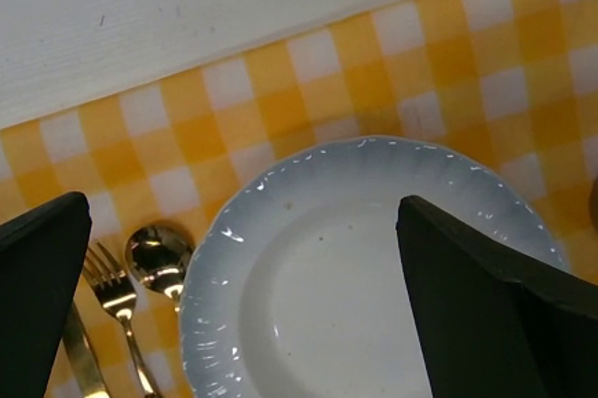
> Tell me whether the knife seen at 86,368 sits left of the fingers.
yes
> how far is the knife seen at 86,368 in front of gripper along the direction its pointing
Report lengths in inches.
0.9 inches
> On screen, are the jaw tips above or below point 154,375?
above
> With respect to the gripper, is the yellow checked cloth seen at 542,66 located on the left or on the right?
right
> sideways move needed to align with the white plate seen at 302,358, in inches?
right 1.2 inches
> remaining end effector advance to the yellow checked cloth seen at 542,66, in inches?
5.5 inches
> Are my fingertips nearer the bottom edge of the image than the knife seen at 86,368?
no
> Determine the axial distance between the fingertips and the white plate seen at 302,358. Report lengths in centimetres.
2.4 centimetres
